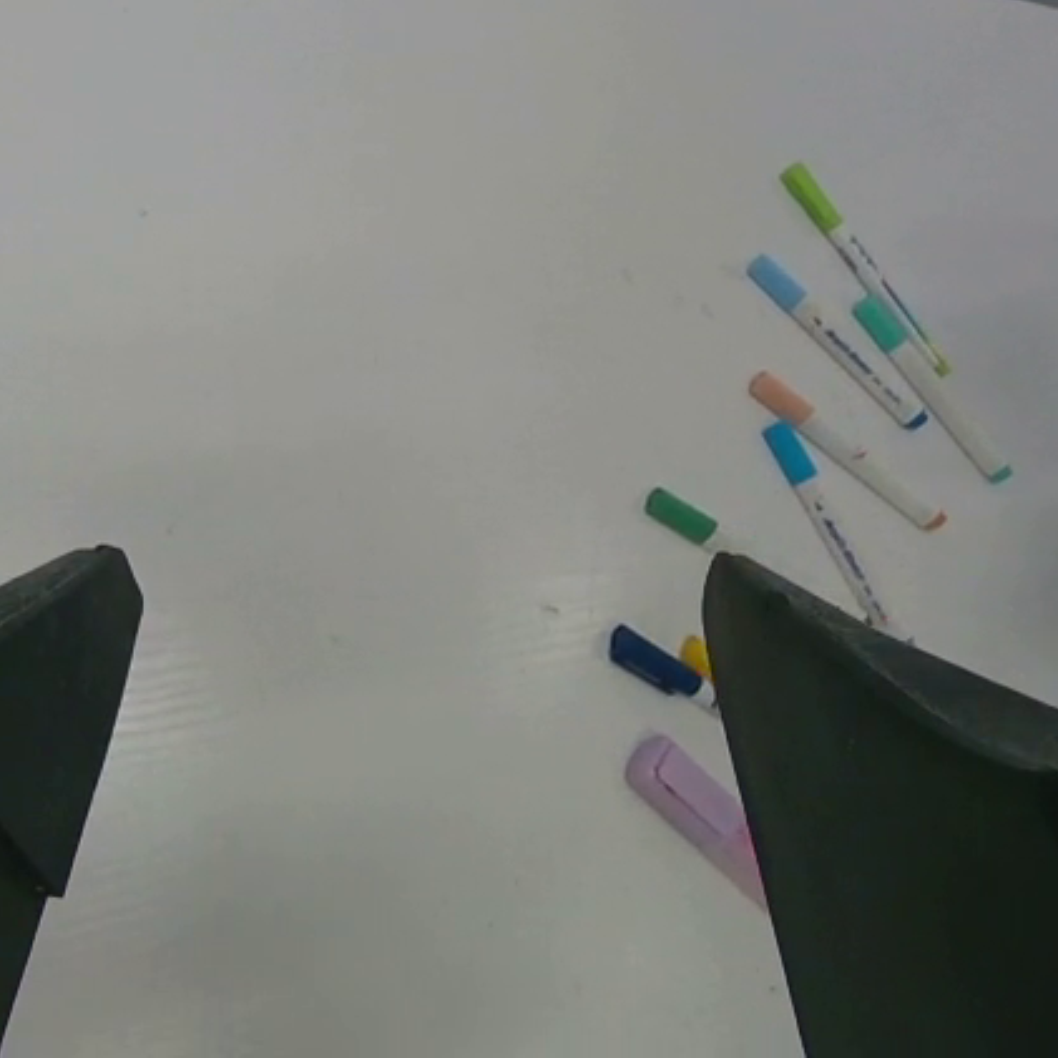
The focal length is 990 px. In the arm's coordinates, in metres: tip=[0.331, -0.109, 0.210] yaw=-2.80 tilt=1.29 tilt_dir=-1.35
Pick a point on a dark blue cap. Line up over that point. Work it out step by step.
Dark blue cap: pixel (632, 654)
Where the gripper would land: (189, 720)
Error right in the picture ≈ 0.170 m
Error up in the picture ≈ 0.035 m
Picture right, in the arm's axes = (cos(yaw), sin(yaw)) = (cos(-2.80), sin(-2.80)) = (-0.942, -0.335)
Picture up, in the arm's axes = (-sin(yaw), cos(yaw)) = (0.335, -0.942)
Move = error right × picture right + error up × picture up = 0.170 × (-0.942, -0.335) + 0.035 × (0.335, -0.942) = (-0.148, -0.090) m
New position = tip + move = (0.331, -0.109) + (-0.148, -0.090) = (0.183, -0.199) m
Distance to move = √((-0.148)² + (-0.090)²) = 0.173 m
Lined up before moving (within 0.02 m)? 0.173 ≥ 0.02, so no
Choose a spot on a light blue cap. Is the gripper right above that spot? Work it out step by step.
Light blue cap: pixel (767, 272)
Where the gripper would land: (189, 720)
Error right in the picture ≈ 0.261 m
Error up in the picture ≈ 0.235 m
Picture right, in the arm's axes = (cos(yaw), sin(yaw)) = (cos(-2.80), sin(-2.80)) = (-0.942, -0.335)
Picture up, in the arm's axes = (-sin(yaw), cos(yaw)) = (0.335, -0.942)
Move = error right × picture right + error up × picture up = 0.261 × (-0.942, -0.335) + 0.235 × (0.335, -0.942) = (-0.167, -0.309) m
New position = tip + move = (0.331, -0.109) + (-0.167, -0.309) = (0.164, -0.418) m
Distance to move = √((-0.167)² + (-0.309)²) = 0.351 m
Lined up (within 0.02 m)? 0.351 ≥ 0.02, so no
